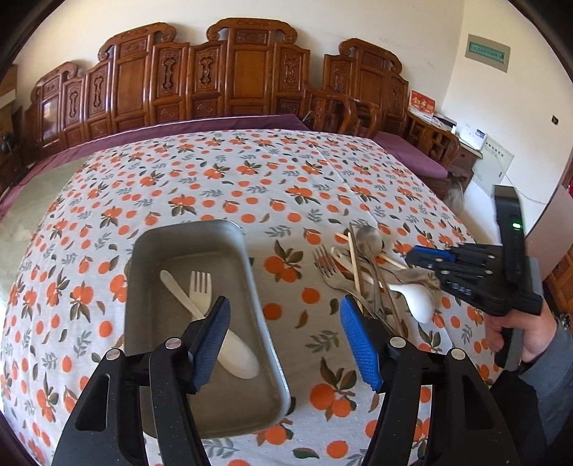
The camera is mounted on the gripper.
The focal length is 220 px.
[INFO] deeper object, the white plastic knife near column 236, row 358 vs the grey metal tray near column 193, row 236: the grey metal tray
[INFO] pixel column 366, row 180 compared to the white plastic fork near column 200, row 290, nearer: the white plastic fork near column 200, row 290
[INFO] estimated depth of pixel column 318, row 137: 25 inches
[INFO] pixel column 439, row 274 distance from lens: 7 inches
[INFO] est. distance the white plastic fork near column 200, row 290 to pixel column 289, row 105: 50 inches
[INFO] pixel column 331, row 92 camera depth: 33 inches
